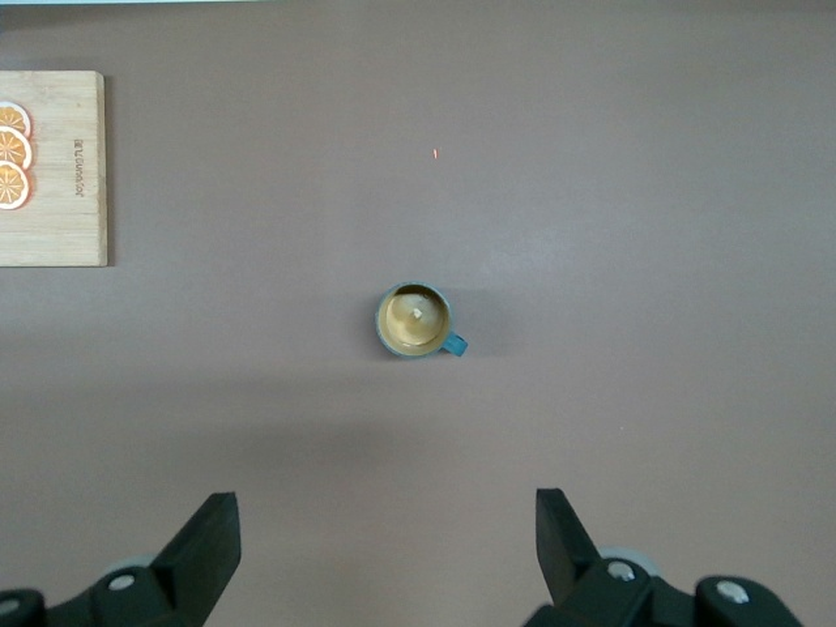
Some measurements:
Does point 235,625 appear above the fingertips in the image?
no

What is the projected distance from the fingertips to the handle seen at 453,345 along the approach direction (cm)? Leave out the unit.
44.2

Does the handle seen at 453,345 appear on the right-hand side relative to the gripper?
yes

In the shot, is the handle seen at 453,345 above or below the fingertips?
above

